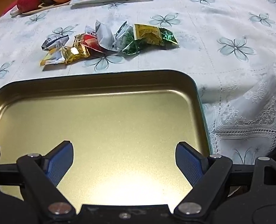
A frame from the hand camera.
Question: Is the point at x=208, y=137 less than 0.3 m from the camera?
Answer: Yes

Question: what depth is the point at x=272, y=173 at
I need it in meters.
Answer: 0.078 m

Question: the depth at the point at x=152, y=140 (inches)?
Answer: 10.4 in

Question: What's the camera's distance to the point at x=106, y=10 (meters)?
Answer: 0.550 m

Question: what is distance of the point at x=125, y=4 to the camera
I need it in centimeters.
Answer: 57.1 cm

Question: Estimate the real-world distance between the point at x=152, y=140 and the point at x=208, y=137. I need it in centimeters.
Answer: 7.2 cm

